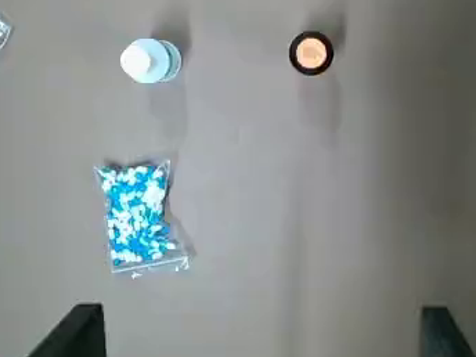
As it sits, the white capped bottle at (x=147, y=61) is 10.0 centimetres tall.
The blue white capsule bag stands 1.7 centimetres high.
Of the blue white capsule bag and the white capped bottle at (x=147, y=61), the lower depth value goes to the white capped bottle.
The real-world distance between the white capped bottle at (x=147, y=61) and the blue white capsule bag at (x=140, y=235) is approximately 22.3 centimetres.
